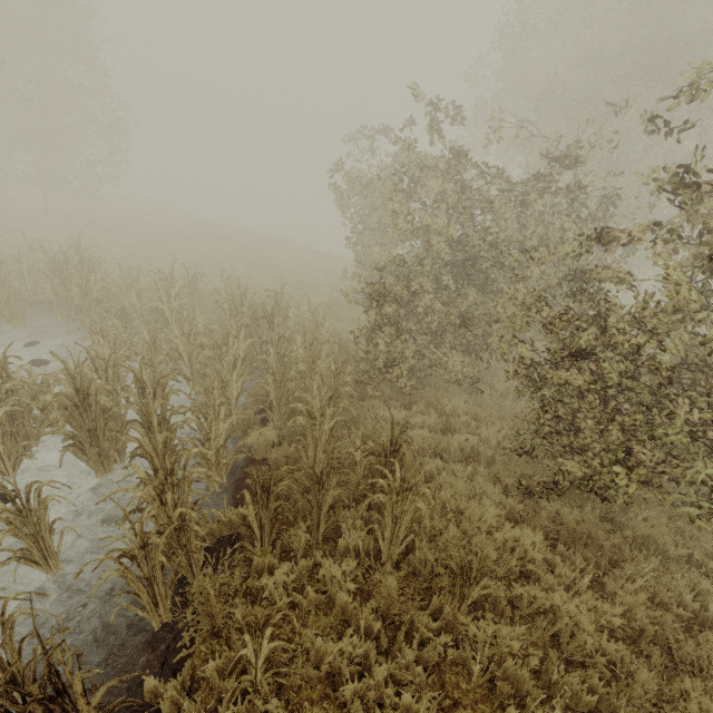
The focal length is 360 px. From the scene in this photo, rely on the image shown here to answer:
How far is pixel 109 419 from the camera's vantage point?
5.41m

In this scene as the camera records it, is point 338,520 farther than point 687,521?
No

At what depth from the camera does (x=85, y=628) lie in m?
3.73

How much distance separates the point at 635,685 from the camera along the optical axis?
3.37 metres

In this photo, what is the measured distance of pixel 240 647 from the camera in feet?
11.0

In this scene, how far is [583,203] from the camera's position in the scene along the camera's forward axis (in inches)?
289

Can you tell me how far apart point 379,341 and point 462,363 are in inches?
81.5

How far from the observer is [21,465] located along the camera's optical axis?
566 cm

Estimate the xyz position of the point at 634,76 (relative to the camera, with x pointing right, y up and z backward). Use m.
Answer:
(8.94, 9.01, -11.47)

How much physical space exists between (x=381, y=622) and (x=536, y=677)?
5.60 feet

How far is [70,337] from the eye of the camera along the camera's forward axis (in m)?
9.60

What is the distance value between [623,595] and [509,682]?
1803mm

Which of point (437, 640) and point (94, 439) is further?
point (94, 439)

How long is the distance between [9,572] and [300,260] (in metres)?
17.9

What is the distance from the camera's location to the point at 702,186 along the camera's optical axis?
363 centimetres

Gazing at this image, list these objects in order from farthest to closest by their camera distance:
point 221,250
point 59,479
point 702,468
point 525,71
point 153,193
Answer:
1. point 153,193
2. point 221,250
3. point 525,71
4. point 59,479
5. point 702,468

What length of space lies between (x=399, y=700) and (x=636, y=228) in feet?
17.6

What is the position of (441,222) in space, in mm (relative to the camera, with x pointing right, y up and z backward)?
(1609, 2534, -6730)

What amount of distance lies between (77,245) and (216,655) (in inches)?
538

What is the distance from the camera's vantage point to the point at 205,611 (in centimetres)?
364

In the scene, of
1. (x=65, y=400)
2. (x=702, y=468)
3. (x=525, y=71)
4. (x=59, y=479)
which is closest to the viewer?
(x=702, y=468)

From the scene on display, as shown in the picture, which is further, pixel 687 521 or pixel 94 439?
pixel 687 521
